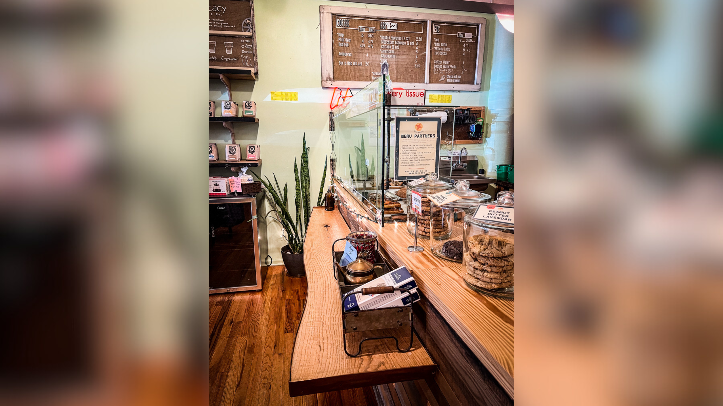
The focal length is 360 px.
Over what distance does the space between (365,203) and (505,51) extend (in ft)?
9.40

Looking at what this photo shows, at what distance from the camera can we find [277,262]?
13.1ft

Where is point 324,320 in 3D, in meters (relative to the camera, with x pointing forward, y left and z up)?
(1.31, 0.14, -0.43)

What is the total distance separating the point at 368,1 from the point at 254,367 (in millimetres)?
3491

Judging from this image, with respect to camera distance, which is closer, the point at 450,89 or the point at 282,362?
the point at 282,362

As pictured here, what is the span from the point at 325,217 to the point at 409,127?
1.40 metres

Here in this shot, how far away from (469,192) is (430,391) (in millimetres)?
715

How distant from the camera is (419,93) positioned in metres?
2.25

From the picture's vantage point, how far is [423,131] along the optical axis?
1.86 m

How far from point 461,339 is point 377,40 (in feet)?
11.4

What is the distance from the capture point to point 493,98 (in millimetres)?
4098

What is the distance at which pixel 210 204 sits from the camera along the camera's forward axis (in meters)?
3.45

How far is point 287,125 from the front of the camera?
3.76m

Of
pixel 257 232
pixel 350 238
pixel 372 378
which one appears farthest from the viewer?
pixel 257 232

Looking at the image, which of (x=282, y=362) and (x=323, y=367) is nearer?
(x=323, y=367)

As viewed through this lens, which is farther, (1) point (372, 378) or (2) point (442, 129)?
(2) point (442, 129)

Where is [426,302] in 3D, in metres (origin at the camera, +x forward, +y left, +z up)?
(1.16, -0.21, -0.33)

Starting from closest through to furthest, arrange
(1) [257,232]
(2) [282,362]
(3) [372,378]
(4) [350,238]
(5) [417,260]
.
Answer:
1. (3) [372,378]
2. (5) [417,260]
3. (4) [350,238]
4. (2) [282,362]
5. (1) [257,232]

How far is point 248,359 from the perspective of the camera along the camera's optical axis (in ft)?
7.77

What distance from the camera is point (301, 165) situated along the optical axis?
373 centimetres

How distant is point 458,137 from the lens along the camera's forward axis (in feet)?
13.6

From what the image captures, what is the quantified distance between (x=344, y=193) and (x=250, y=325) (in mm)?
1302

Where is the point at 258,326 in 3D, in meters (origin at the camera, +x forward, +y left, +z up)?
(2.78, 0.81, -0.96)
